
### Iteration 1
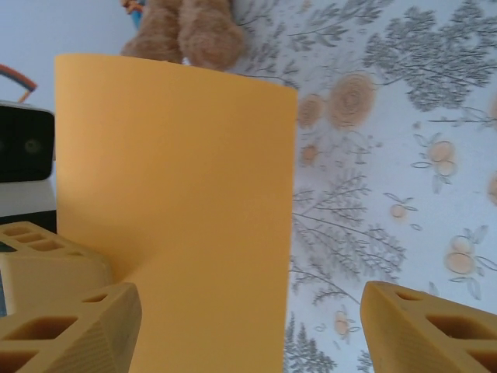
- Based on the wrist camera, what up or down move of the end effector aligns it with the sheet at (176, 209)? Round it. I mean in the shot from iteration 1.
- up by 1 cm

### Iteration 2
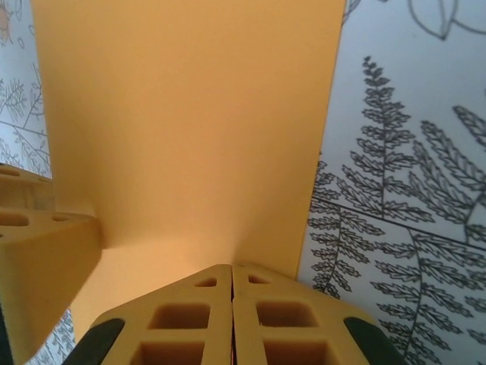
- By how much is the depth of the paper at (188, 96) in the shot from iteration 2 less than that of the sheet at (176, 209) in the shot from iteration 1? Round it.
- 4 cm
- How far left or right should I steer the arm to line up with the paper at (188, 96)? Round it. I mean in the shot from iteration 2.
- left by 1 cm
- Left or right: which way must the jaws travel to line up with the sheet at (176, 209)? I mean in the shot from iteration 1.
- left
